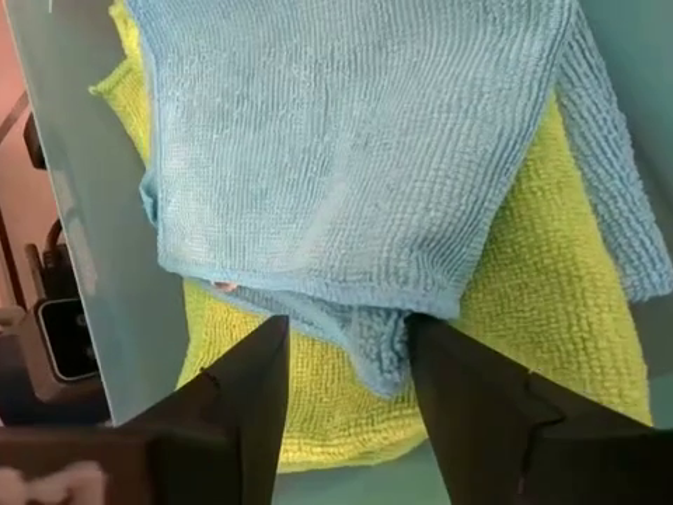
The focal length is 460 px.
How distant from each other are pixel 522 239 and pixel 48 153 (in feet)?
0.603

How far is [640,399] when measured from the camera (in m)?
0.102

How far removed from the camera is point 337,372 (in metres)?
0.133

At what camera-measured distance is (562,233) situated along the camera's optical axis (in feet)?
0.359

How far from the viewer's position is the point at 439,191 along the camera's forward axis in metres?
0.110

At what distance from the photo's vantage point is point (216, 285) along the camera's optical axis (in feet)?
0.512

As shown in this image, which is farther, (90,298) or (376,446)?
(90,298)

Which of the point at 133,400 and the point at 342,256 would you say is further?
the point at 133,400

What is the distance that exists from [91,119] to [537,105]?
0.589 ft

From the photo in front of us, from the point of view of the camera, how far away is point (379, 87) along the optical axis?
12.8 centimetres

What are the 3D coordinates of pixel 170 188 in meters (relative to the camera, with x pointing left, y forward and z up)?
(0.062, 0.165, 0.024)

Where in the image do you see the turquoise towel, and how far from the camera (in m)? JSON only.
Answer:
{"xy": [345, 140], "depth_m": 0.130}

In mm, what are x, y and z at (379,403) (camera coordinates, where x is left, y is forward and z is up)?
(-12, 128, -42)

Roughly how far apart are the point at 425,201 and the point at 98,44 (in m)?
0.181

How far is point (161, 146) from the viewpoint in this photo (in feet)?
0.548

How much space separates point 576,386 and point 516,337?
0.053 ft

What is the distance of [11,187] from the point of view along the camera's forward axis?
2.014m

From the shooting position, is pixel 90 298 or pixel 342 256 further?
pixel 90 298
